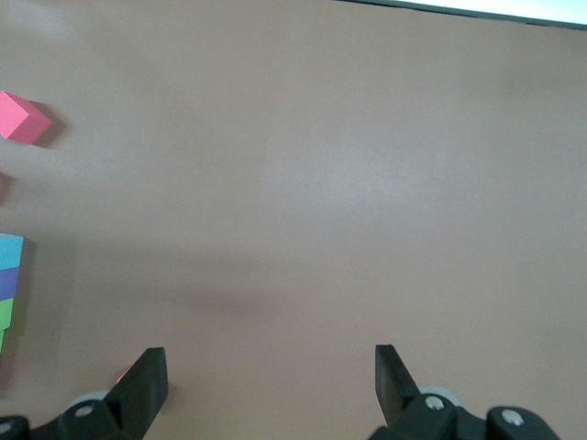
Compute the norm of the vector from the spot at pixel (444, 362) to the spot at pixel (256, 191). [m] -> roughly 0.492 m
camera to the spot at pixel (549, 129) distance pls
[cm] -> I'd estimate 66.0 cm.
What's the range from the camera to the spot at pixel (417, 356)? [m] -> Around 0.685 m.
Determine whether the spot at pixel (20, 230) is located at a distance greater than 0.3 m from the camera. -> yes
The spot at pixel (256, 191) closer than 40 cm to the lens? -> no
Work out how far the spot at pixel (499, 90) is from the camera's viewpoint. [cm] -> It's roughly 65.8 cm from the lens.
